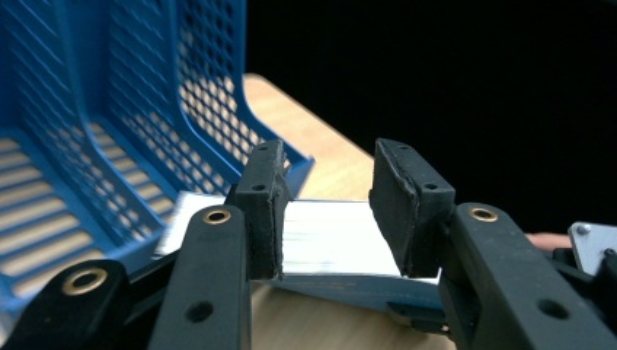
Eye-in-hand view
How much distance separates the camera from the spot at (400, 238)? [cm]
The z-distance from the camera to the spot at (400, 238) is 8.8 cm.

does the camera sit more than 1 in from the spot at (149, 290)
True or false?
True

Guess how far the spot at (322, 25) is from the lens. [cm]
Relative to the camera, the spot at (322, 25) sits at a depth of 99.6 cm.

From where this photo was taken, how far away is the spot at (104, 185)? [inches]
From the viewpoint of this photo, the spot at (104, 185) is 10.1 in away.

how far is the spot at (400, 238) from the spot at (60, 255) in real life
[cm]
The direct distance between the spot at (60, 255) and the spot at (400, 238) works out to 28.8 cm.

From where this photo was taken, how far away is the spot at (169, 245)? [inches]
The spot at (169, 245) is at a depth of 8.0 in.

